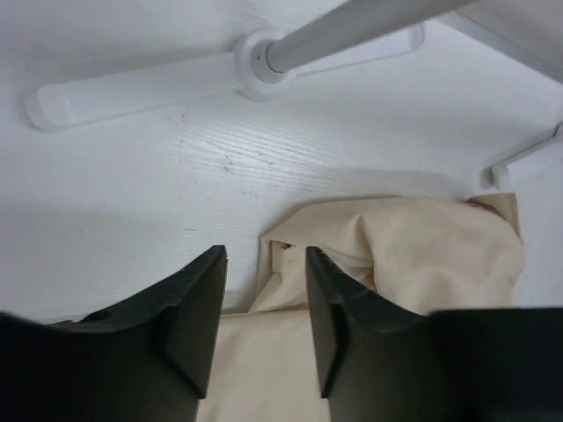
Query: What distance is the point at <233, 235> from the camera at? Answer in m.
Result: 0.328 m
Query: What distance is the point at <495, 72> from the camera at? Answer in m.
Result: 0.439 m
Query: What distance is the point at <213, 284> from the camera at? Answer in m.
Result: 0.122 m
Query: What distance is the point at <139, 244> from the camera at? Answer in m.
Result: 0.295 m
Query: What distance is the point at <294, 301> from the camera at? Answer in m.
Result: 0.346 m
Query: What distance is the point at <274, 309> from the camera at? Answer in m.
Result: 0.340 m
